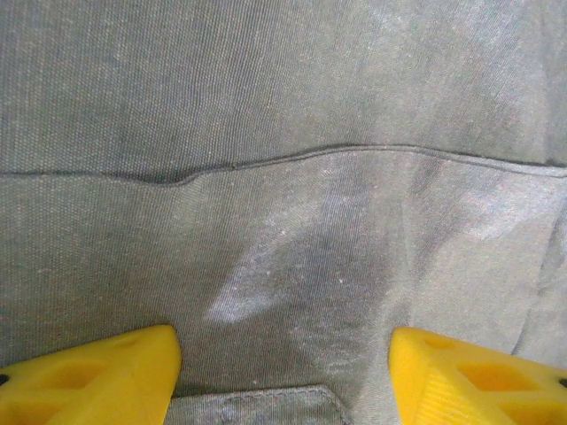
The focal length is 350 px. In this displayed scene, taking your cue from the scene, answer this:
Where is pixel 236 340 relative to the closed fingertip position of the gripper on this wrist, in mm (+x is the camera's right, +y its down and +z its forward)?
(-13, 2, 7)

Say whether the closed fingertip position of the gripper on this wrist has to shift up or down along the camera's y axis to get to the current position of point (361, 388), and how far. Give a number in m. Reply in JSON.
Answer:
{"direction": "down", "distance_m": 0.031}

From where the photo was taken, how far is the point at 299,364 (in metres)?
0.118

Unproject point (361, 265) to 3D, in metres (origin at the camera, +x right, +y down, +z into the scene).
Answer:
(0.028, 0.017, 0.117)

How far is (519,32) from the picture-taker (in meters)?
0.117

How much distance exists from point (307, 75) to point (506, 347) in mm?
211

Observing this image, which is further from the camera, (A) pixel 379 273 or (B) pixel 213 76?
(A) pixel 379 273

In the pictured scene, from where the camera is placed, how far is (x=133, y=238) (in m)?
0.077

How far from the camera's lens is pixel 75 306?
0.246 ft

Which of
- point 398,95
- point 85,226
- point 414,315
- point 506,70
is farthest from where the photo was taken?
point 414,315

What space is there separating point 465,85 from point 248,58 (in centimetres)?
7.8

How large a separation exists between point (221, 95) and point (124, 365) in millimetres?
59

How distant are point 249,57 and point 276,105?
1.2 cm

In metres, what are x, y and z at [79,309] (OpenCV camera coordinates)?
(-0.043, 0.021, 0.076)

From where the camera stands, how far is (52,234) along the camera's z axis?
2.69 inches

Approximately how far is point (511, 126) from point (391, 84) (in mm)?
69

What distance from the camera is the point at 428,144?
11.4 centimetres

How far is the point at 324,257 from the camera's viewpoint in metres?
0.107

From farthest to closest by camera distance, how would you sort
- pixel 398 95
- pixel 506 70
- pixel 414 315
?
pixel 414 315
pixel 506 70
pixel 398 95

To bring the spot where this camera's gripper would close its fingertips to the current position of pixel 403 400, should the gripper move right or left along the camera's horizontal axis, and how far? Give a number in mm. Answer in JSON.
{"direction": "right", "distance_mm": 30}

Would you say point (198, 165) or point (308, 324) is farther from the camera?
point (308, 324)

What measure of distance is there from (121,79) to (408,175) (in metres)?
0.088

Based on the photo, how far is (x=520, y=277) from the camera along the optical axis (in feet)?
0.605

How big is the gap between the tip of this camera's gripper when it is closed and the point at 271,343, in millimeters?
16

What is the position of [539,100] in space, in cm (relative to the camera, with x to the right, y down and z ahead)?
(10.4, -4.6, 13.7)

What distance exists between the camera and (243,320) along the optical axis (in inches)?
3.92

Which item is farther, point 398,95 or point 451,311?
point 451,311
